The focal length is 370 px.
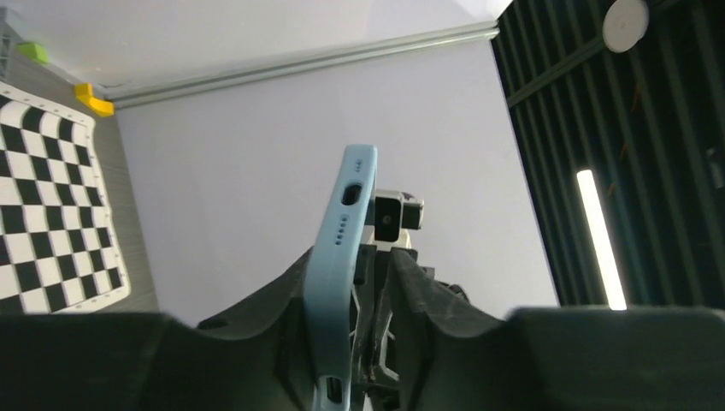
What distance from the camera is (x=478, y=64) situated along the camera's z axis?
3.100 feet

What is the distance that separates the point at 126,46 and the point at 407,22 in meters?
0.569

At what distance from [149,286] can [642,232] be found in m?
2.342

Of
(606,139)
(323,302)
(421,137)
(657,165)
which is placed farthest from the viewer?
(606,139)

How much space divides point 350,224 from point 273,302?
0.040m

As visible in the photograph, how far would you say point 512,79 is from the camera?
9.167 ft

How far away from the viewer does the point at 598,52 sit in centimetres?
196.4

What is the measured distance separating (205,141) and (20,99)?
1.232 feet

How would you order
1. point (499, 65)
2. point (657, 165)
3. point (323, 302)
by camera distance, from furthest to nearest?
point (499, 65) > point (657, 165) > point (323, 302)

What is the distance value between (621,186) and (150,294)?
2.280 metres

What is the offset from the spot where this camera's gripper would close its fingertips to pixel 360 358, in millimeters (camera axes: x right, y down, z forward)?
(2, 60, 41)

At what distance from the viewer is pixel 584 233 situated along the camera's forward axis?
2431 mm

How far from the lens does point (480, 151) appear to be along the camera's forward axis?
0.935 m

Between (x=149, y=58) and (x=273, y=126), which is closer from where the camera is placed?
(x=149, y=58)

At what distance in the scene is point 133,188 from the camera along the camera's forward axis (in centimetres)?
82.0

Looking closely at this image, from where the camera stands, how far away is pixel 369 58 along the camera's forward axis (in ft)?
2.982

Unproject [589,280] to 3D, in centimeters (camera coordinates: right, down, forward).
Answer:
(154.4, 50.2, 249.1)

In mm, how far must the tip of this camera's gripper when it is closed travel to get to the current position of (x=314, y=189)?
743

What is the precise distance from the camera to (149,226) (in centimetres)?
82.5

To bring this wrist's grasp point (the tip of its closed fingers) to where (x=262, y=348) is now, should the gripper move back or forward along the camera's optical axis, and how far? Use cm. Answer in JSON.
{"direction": "back", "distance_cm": 9.8}

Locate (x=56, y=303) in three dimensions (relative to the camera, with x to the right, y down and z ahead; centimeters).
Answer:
(-42.0, 13.3, 50.2)

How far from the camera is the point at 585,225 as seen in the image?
94.99 inches

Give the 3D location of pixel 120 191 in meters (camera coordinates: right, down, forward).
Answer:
(-0.494, -0.031, 0.747)

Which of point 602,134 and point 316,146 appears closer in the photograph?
point 316,146

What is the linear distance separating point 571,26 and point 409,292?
8.438 feet

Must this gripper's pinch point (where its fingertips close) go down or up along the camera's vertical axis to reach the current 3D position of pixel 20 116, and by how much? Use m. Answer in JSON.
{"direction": "up", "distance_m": 0.145}

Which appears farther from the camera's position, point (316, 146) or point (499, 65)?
point (499, 65)
